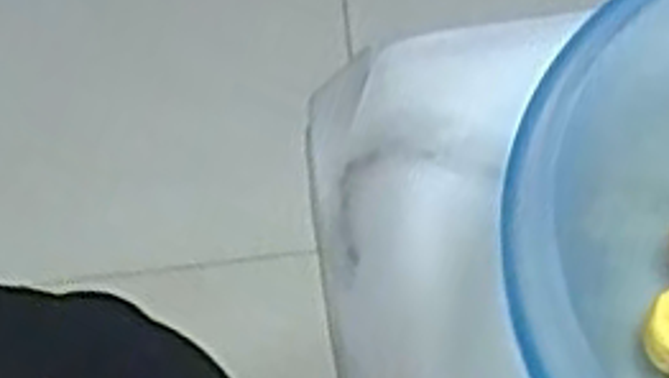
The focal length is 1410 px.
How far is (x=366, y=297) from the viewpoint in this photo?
15.99 inches

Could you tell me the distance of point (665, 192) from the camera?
397 mm

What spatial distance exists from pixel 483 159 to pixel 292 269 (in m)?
0.629

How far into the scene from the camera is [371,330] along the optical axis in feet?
1.319

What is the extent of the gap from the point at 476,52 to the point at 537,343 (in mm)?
186

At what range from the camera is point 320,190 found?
0.441 metres

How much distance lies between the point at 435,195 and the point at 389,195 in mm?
16

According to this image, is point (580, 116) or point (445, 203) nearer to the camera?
point (580, 116)

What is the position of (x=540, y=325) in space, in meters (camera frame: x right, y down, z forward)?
(0.041, 0.027, 0.281)

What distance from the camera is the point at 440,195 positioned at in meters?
0.412

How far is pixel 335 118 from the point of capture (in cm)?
45.9

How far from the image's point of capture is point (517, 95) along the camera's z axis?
1.391 ft

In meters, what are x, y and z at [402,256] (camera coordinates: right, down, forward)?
(0.019, 0.019, 0.405)

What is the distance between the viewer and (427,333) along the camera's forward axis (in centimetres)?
39.1

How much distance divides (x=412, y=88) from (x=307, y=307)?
1.908ft

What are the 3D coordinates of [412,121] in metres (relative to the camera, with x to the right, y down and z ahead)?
(0.024, -0.021, 0.436)

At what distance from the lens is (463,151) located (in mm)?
418

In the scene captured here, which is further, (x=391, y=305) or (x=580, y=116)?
(x=391, y=305)

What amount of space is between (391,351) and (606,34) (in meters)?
0.113

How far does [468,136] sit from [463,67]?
35mm
